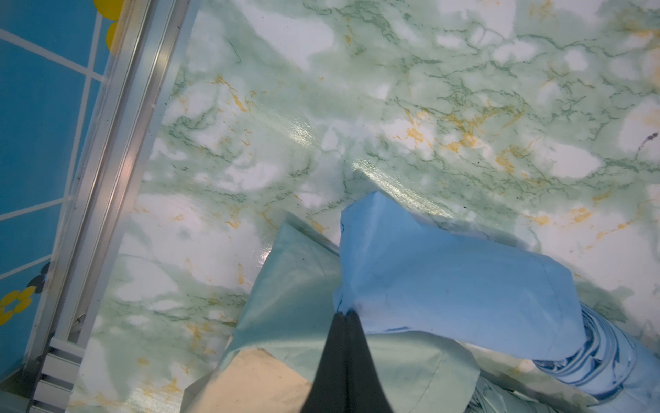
- If I'm looking through this camera, how far away is the beige sleeve @ <250, 382>?
a: 160 millimetres b: 104 millimetres
- a: 160 millimetres
- Roughly how far is the mint sleeve @ <296, 286> from the beige sleeve @ <250, 382> in the actual scene?
a: 207 millimetres b: 123 millimetres c: 73 millimetres
- c: 73 millimetres
- Is the separation between the mint sleeve @ <296, 286> and the camera under 100 millimetres?
a: No b: Yes
- a: No
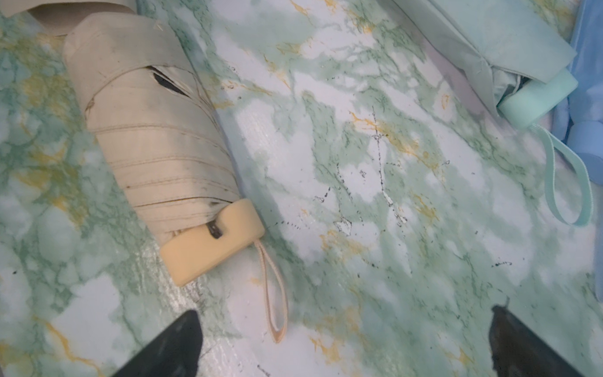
- If I'm looking through this camera, how far away is the beige umbrella @ <159, 138>?
a: 170 millimetres b: 86 millimetres c: 337 millimetres
- a: 170 millimetres
- Roughly how far is the surface at <250, 38> from the beige umbrella @ <159, 138> in the actual scene?
a: 61 millimetres b: 109 millimetres
- b: 109 millimetres
- Is the separation between the surface at <181, 96> and the camera under 76 millimetres?
a: No b: Yes
- a: No
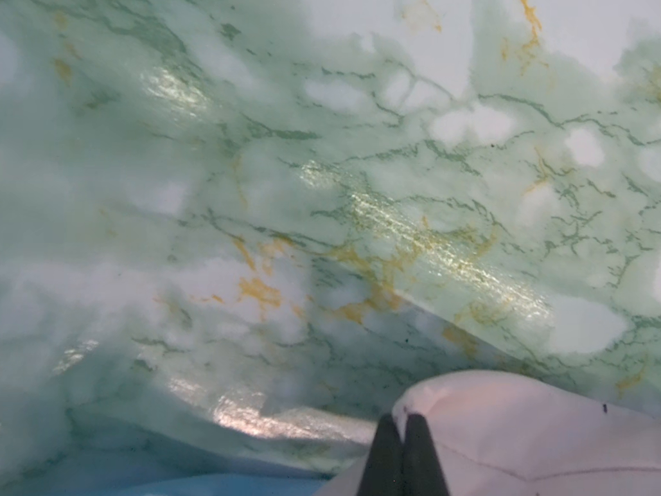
- If I'm looking through this camera, how far away is the surface at <205, 262>?
a: 133 millimetres b: 67 millimetres
- a: 133 millimetres
- Roughly how far is the surface at <205, 262> from the surface at <378, 332> in the actual scene?
a: 59 millimetres b: 13 millimetres c: 126 millimetres d: 28 millimetres
- a: 59 millimetres
- Is the separation between the surface at <422, 97> and the camera under 70 millimetres?
a: No b: Yes
- a: No
